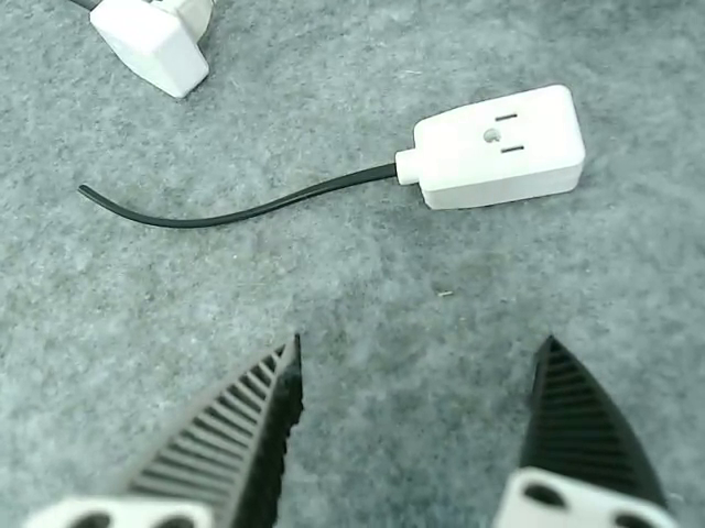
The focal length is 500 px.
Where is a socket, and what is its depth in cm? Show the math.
Pixel: (496, 149)
Edges: (396, 175), (581, 133)
Apparent size = √((581 - 396)² + (175 - 133)²) = 190 px
True size ≈ 5.7 cm
Distance from the camera = focal length · true size / apparent size = 500 · 5.7 / 190 = 15.0 cm
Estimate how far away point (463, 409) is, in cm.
14.7
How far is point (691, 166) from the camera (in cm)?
15.8
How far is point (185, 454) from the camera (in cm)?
8.5
